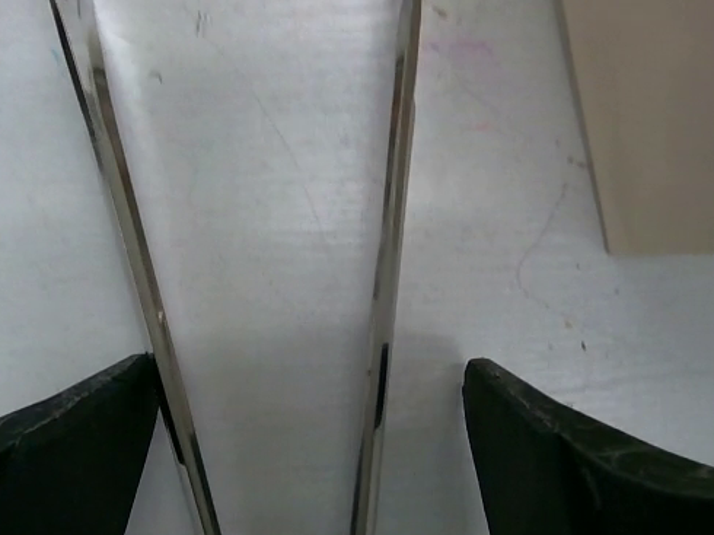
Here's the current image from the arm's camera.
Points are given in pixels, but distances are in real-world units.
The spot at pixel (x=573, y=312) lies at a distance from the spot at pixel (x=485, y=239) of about 0.03 m.
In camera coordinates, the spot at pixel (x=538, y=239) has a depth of 0.16 m.
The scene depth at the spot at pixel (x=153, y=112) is 0.16 m.
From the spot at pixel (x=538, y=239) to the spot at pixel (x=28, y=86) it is 0.15 m.
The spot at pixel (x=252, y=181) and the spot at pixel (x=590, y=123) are 0.09 m apart.
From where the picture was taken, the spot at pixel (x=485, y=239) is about 0.16 m away.
